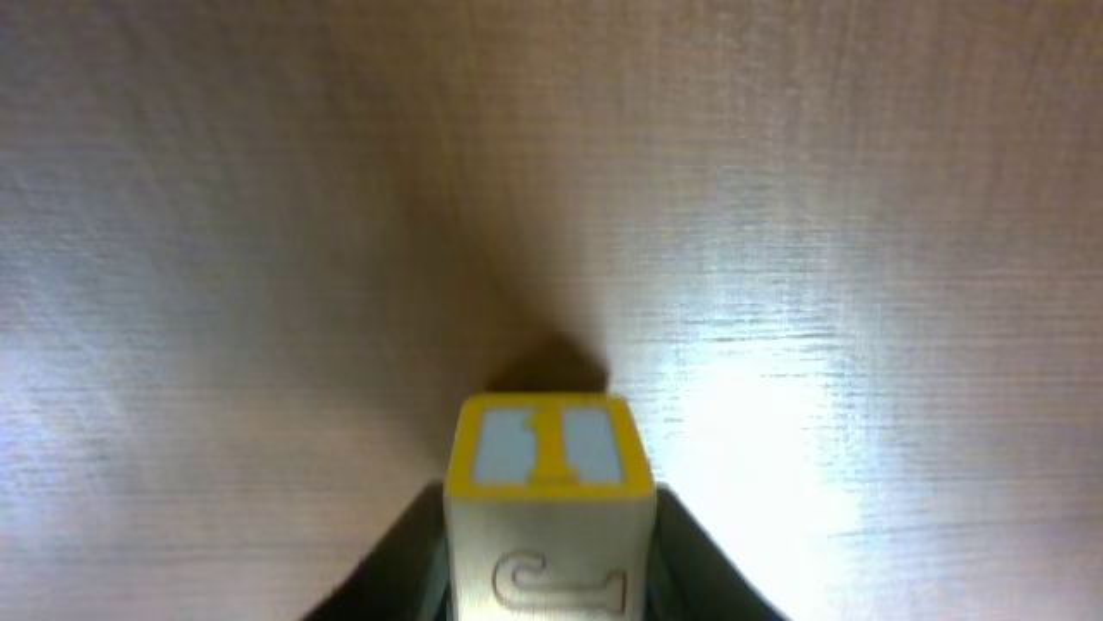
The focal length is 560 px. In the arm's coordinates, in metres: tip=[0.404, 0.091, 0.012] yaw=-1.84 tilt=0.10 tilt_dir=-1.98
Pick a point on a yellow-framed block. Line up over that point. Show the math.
Yellow-framed block: pixel (552, 499)
Where the gripper would land: (545, 514)
Gap right in the image: about 0.000 m
Gap up in the image: about 0.018 m
Image right, in the arm's axes = (cos(yaw), sin(yaw)) = (cos(-1.84), sin(-1.84)) = (-0.266, -0.964)
Image up, in the arm's axes = (-sin(yaw), cos(yaw)) = (0.964, -0.266)
Move = gap right * image right + gap up * image up = 0.000 * (-0.266, -0.964) + 0.018 * (0.964, -0.266) = (0.017, -0.005) m
Target = tip + move = (0.404, 0.091) + (0.017, -0.005) = (0.421, 0.086) m
Distance to move = sqrt(0.017^2 + (-0.005)^2) = 0.018 m
Lined up to begin with (within 0.02 m)? 0.018 < 0.02, so yes
